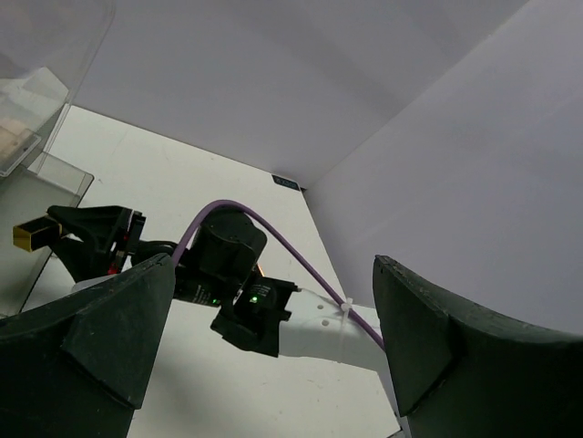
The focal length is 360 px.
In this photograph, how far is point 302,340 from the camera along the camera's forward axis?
374mm

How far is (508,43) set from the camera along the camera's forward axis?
795 mm

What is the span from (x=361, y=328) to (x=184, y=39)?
22.37 inches

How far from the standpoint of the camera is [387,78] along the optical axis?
85.0 centimetres

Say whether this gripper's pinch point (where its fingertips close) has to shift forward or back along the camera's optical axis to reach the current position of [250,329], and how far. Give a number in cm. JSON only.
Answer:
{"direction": "forward", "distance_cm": 22.8}

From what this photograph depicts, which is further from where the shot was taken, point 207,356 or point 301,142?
point 301,142

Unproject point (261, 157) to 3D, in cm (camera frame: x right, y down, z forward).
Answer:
(-6.0, -17.3, 95.2)

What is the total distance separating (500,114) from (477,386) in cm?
88.6

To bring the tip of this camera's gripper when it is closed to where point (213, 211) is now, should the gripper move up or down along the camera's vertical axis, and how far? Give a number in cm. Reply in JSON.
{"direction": "up", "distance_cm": 2.8}

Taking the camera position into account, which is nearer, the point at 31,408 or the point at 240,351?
the point at 31,408

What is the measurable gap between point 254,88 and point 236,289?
52.6cm

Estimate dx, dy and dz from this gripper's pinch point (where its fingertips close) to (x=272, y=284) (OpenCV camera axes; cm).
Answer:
(-0.8, 5.4, 26.2)

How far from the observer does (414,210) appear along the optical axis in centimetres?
89.0

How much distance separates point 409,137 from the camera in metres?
0.93

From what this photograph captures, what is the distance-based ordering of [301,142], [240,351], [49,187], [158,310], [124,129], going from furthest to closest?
[301,142] > [124,129] > [240,351] > [49,187] > [158,310]

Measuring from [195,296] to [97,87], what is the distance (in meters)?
0.49

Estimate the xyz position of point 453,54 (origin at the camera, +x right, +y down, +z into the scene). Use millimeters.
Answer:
(402, -401, 845)

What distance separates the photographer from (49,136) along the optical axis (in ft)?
1.56

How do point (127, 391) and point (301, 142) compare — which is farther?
point (301, 142)

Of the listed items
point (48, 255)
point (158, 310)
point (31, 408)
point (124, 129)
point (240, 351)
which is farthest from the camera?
point (124, 129)

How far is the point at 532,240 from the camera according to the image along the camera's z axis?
27.94 inches

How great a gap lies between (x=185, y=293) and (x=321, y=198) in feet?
2.51

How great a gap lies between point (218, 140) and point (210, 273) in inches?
21.79

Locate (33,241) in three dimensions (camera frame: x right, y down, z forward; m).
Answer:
(-0.263, 0.020, 0.370)

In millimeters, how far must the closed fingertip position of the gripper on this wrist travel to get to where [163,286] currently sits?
44

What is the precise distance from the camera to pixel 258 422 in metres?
0.55

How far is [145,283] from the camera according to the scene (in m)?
0.12
